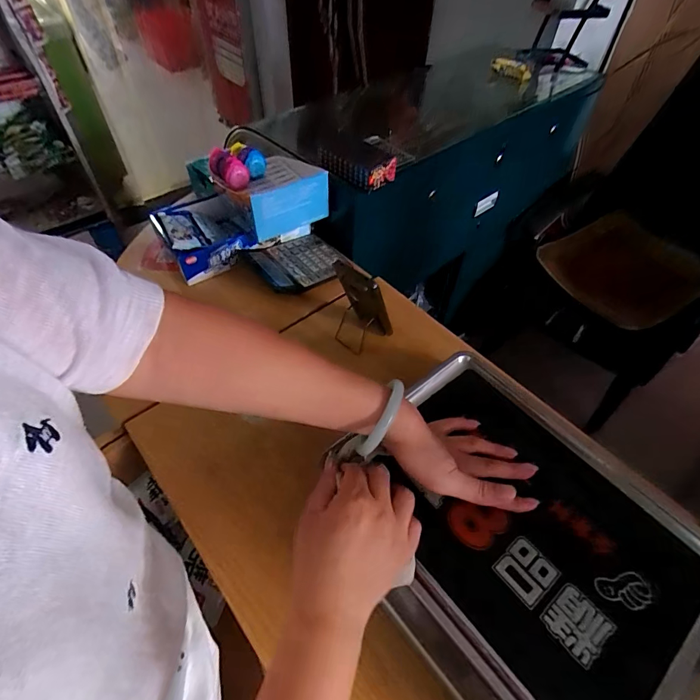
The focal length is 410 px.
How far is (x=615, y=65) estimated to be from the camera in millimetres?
1511

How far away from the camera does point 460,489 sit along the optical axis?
1.151 ft

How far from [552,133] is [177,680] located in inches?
56.93

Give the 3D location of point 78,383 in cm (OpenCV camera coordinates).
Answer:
(-18.6, 2.3, 27.9)

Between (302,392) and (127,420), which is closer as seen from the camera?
(302,392)

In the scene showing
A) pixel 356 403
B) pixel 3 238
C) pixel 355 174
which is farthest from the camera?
pixel 355 174

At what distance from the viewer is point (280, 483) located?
0.532 meters

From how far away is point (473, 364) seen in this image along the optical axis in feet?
1.652

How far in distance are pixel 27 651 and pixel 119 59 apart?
262.6 centimetres

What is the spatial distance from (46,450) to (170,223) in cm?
62.5

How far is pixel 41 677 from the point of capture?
175mm

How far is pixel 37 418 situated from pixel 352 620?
24.5cm

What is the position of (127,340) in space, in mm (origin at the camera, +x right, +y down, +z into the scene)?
(-154, -6, 281)

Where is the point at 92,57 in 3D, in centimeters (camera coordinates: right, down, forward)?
(-129.7, -147.1, 205.0)

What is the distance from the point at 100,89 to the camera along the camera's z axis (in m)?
2.144

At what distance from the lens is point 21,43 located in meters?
1.571

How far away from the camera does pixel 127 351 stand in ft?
0.931

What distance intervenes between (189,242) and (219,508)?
0.467 meters

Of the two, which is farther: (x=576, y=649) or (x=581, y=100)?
(x=581, y=100)

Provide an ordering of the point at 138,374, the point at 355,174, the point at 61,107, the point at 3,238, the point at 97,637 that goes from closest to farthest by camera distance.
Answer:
the point at 97,637 → the point at 3,238 → the point at 138,374 → the point at 355,174 → the point at 61,107

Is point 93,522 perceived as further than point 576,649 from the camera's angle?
No

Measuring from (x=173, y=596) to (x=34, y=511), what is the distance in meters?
0.187

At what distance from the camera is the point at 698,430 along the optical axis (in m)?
1.632
